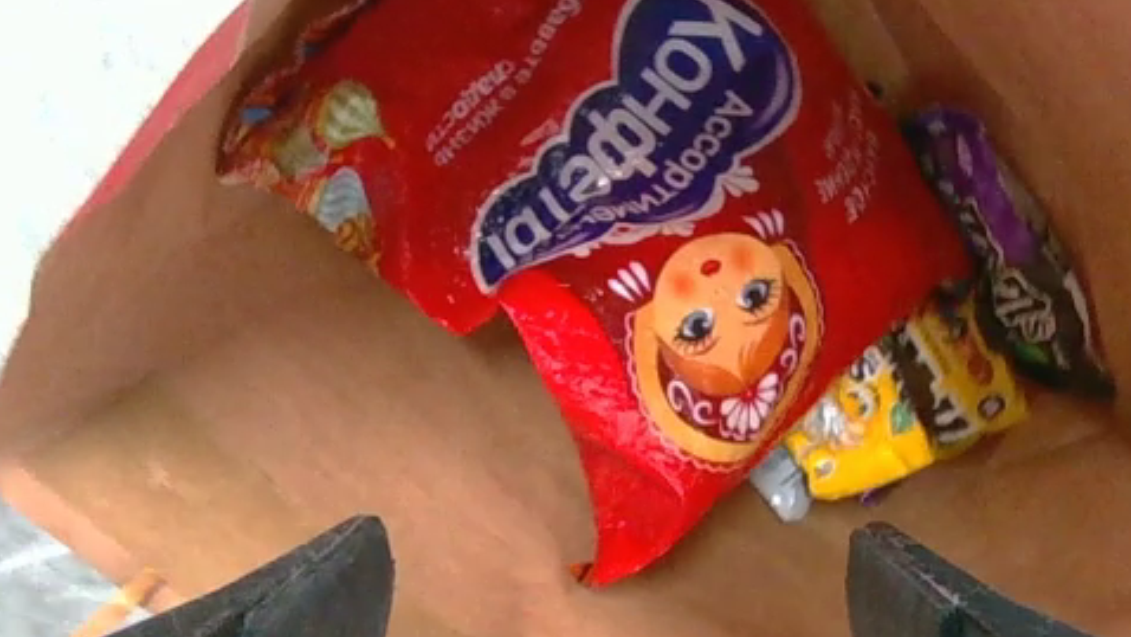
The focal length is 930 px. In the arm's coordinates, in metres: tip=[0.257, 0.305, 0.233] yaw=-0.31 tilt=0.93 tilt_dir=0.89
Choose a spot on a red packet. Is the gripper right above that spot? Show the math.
Red packet: at (616, 174)
Spot straight below the gripper: (426, 458)
Error right in the picture ≈ 0.043 m
Error up in the picture ≈ 0.082 m
Picture right, in the arm's axes = (cos(yaw), sin(yaw)) = (cos(-0.31), sin(-0.31)) = (0.952, -0.305)
Picture up, in the arm's axes = (-sin(yaw), cos(yaw)) = (0.305, 0.952)
Move = error right × picture right + error up × picture up = 0.043 × (0.952, -0.305) + 0.082 × (0.305, 0.952) = (0.066, 0.065) m
Target = tip + move = (0.257, 0.305) + (0.066, 0.065) = (0.323, 0.370) m
Distance to move = √(0.066² + 0.065²) = 0.093 m
Lined up (within 0.02 m)? 0.093 ≥ 0.02, so no
